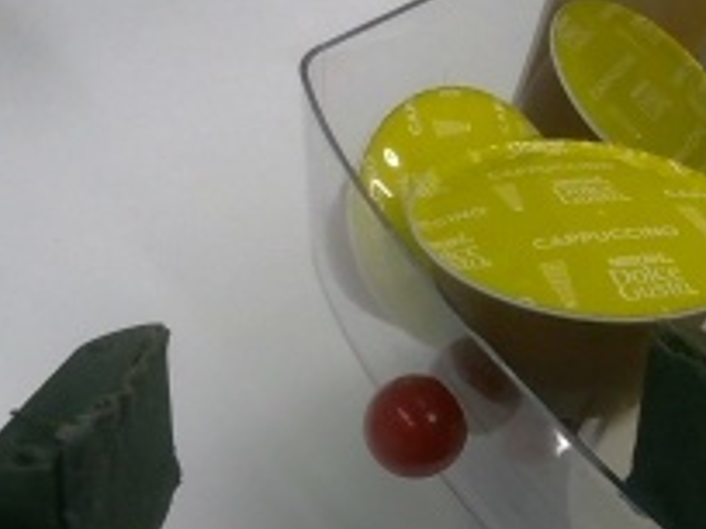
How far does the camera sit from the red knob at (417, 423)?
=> 114 millimetres
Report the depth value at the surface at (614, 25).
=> 170 millimetres
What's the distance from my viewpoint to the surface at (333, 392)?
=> 269 millimetres
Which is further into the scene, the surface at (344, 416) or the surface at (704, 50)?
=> The surface at (344, 416)
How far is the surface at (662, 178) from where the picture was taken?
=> 124 millimetres
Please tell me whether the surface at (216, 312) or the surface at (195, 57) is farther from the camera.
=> The surface at (195, 57)
